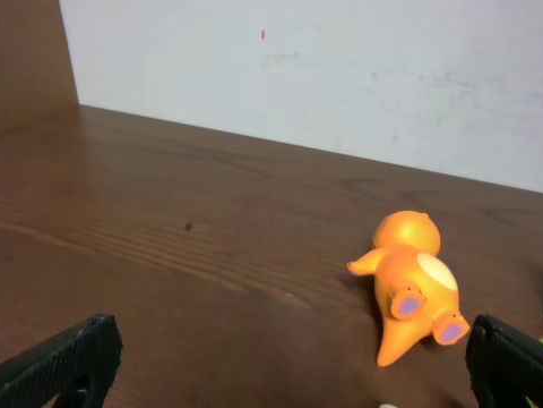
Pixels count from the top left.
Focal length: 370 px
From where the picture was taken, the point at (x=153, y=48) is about 24.5 inches away.
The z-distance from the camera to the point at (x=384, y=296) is 11.2 inches.
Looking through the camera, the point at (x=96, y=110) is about 27.6 inches away.
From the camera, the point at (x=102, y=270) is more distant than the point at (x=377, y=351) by 2.2 inches.
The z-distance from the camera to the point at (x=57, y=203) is 17.1 inches.
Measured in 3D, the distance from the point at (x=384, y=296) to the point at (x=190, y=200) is 10.7 inches.
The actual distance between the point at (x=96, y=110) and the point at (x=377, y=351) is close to 25.6 inches.
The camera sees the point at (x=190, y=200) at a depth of 18.3 inches.
